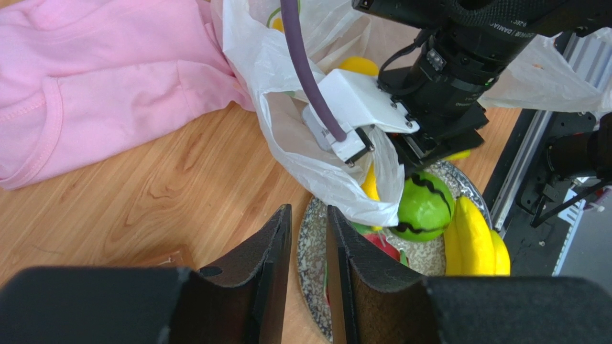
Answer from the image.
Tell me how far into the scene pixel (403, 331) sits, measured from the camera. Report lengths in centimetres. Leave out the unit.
3.8
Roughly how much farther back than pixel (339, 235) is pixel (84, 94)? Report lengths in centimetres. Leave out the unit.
21.5
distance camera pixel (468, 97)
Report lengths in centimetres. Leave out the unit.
22.2
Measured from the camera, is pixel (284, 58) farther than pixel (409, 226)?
No
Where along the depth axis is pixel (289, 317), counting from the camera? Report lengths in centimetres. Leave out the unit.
36.9
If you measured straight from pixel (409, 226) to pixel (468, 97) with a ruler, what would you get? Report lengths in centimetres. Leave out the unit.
16.6
